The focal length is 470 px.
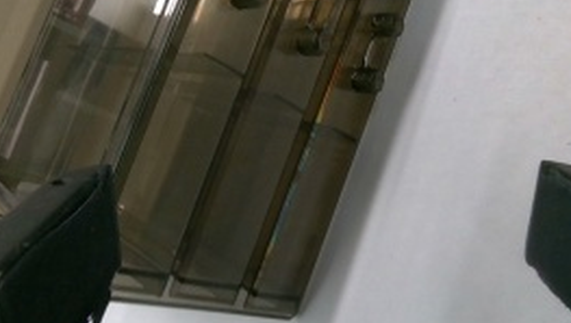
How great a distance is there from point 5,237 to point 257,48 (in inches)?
4.53

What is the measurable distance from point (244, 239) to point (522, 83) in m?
0.118

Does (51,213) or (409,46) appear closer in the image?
(51,213)

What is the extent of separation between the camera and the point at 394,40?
0.211 meters

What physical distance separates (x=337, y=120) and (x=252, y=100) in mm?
46

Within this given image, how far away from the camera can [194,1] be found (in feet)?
0.478

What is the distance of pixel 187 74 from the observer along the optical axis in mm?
150

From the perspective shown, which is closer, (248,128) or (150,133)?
(150,133)

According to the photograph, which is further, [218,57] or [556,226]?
[218,57]

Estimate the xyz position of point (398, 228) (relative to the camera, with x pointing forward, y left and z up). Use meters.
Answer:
(0.189, -0.045, -0.027)

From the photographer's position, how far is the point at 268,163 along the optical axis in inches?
7.02

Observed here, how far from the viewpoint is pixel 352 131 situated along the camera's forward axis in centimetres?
20.7

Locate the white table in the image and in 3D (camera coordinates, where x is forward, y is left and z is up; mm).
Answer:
[509, 81], at (177, -84, 30)

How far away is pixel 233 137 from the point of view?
16.6cm

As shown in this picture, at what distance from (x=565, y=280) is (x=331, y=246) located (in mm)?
126

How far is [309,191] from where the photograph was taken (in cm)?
19.6

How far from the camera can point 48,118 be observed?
24.3 cm

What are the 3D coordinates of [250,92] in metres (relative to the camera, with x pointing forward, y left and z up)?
(0.166, 0.012, 0.025)
